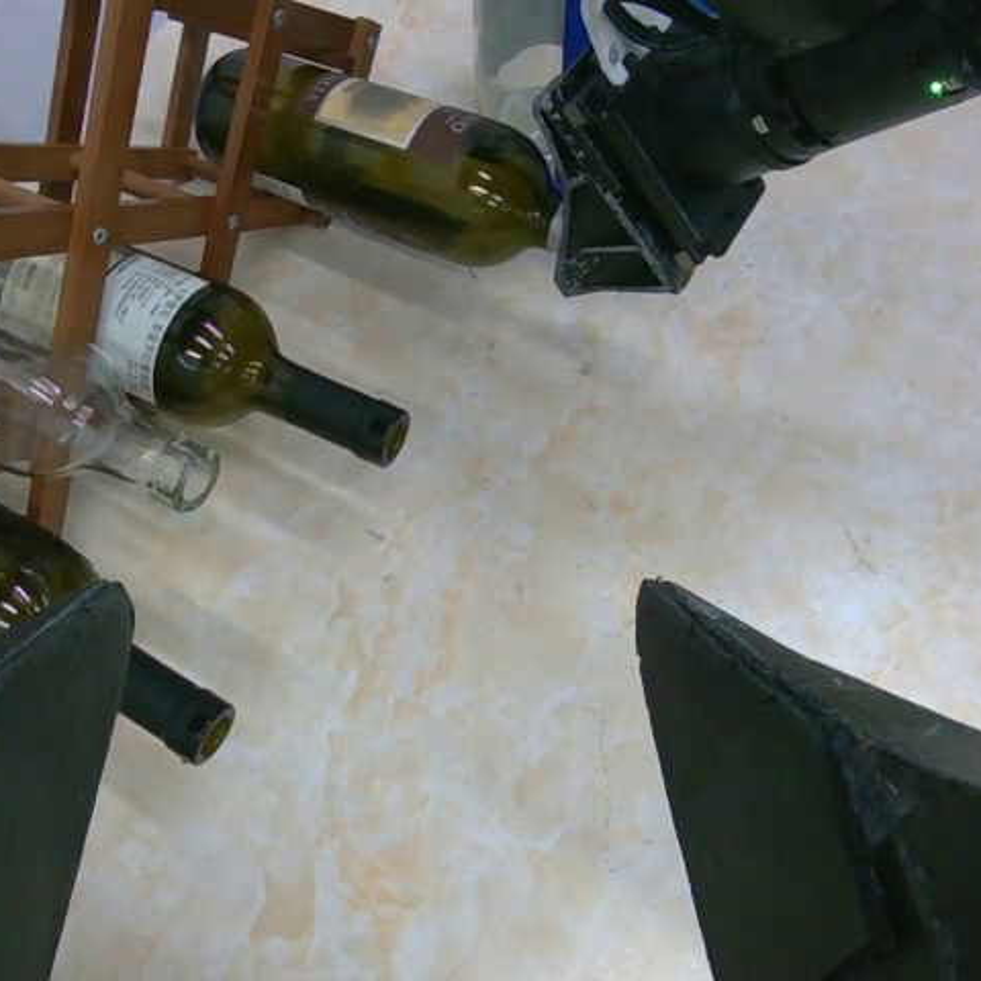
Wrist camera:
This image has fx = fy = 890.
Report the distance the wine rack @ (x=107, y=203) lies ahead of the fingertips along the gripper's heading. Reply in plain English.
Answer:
The gripper's remaining advance to be level with the wine rack @ (x=107, y=203) is 26.9cm.
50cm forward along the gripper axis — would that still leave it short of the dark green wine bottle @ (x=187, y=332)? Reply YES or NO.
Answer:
NO
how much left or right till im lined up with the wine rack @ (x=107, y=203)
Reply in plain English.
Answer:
Measured left/right from the fingertips, the wine rack @ (x=107, y=203) sits 12.1cm left.
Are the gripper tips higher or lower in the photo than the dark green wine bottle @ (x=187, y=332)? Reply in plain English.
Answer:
In the photo, the gripper tips appear lower than the dark green wine bottle @ (x=187, y=332).
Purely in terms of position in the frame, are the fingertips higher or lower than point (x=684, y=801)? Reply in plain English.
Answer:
The fingertips are higher in the frame.
